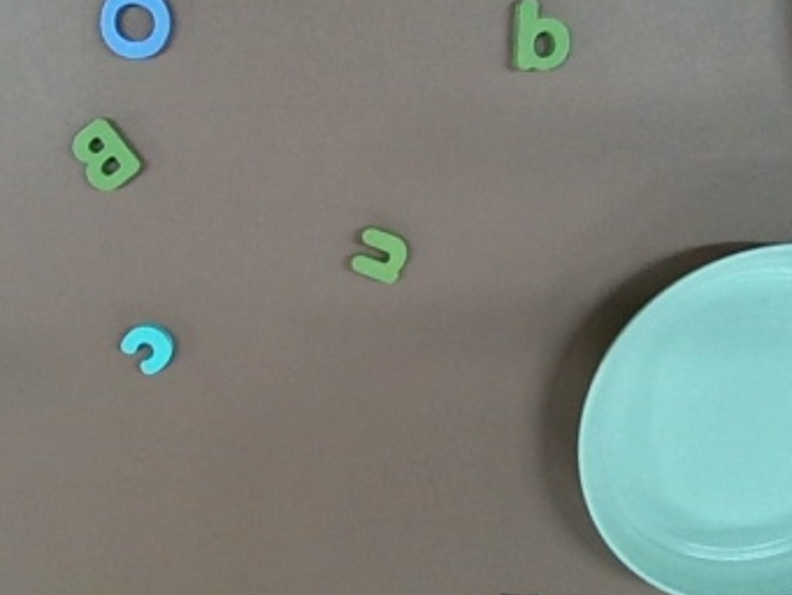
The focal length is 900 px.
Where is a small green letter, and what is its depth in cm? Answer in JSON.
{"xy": [101, 147], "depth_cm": 43.9}
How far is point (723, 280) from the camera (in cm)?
44.3
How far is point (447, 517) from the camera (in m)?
0.491
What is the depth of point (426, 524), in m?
0.491
